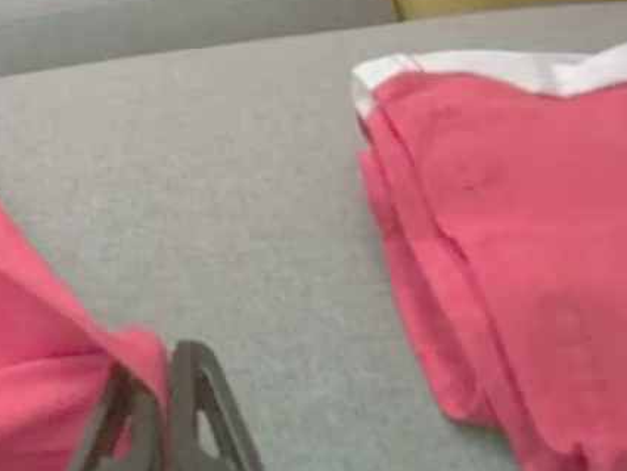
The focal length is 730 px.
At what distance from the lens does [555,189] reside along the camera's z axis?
0.206 meters

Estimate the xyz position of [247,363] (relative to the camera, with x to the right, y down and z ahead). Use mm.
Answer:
(-18, 35, 198)

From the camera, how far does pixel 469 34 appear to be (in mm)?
407

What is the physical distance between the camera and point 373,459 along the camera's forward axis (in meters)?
0.178

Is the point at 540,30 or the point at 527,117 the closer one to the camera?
the point at 527,117

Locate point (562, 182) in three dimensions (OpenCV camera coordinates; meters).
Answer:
(0.063, -0.013, 0.208)

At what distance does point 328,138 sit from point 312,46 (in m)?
0.105

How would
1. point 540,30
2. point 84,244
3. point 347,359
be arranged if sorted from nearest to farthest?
point 347,359
point 84,244
point 540,30

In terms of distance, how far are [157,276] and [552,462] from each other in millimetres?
119

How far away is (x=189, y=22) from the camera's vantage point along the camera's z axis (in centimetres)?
57.3

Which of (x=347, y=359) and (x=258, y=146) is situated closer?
(x=347, y=359)

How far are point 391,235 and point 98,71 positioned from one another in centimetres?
21.0

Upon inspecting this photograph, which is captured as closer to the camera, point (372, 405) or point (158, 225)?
point (372, 405)

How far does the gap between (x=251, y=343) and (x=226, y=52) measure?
215 mm

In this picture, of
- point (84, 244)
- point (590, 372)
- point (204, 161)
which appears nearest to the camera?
point (590, 372)

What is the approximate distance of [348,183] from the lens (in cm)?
26.8

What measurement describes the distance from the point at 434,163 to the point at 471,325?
0.049 metres

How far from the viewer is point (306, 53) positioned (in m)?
0.376

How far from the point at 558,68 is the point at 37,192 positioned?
17.9cm

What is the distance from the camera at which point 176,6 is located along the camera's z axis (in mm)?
570

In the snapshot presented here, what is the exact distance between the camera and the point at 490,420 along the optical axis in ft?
0.605

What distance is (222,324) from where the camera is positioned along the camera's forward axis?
20.9cm

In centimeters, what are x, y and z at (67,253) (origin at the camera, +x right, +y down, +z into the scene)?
(-8.0, 0.5, 23.1)
